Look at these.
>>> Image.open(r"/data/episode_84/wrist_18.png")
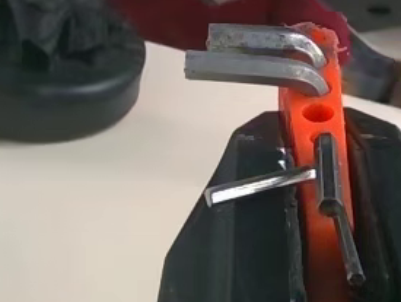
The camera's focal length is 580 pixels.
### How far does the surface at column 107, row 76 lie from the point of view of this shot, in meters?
I'd estimate 0.443 meters.

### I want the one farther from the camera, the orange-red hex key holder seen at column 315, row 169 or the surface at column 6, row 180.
The surface at column 6, row 180, I'd say.

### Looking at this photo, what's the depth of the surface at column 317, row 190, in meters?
Estimated at 0.069 meters.

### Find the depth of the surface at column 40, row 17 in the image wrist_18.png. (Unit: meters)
The camera is 0.432 meters from the surface at column 40, row 17 in the image wrist_18.png.

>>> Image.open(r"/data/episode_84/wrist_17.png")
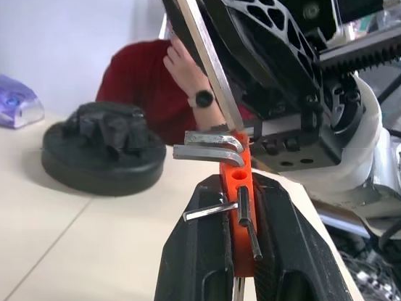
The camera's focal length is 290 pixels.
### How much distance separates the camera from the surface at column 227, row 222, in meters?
0.067 meters or so.

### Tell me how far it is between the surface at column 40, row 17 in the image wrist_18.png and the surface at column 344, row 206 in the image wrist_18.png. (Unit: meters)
approx 0.402 meters

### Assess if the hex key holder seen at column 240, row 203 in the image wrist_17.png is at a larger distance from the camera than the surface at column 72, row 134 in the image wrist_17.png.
No

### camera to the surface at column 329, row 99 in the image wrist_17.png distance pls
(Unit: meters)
It's roughly 0.127 meters from the lens.

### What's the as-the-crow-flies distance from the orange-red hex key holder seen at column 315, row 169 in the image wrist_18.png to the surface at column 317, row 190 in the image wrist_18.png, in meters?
About 0.003 meters, straight-line.

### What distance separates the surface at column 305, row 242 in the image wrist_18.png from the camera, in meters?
It's roughly 0.071 meters from the lens.

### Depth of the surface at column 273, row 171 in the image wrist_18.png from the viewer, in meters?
Roughly 0.072 meters.

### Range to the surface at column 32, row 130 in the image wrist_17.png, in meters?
Maybe 0.533 meters.

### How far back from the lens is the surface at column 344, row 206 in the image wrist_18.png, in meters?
0.069 meters or so.

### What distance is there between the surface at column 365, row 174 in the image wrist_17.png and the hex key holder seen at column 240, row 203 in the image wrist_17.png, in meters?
Around 0.138 meters, point to point.

